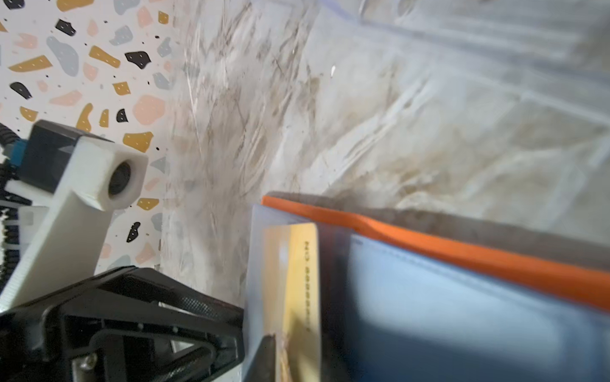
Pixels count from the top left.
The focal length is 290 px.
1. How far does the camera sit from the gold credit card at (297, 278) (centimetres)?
Approximately 9.4 centimetres.
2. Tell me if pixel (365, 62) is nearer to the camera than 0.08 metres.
No
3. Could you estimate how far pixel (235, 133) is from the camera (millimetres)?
It's about 203 millimetres away.
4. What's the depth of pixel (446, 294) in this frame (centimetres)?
Close to 6.6 centimetres.
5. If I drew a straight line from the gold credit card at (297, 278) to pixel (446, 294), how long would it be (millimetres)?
About 45 millimetres apart.
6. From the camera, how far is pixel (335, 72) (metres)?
About 0.108 metres.
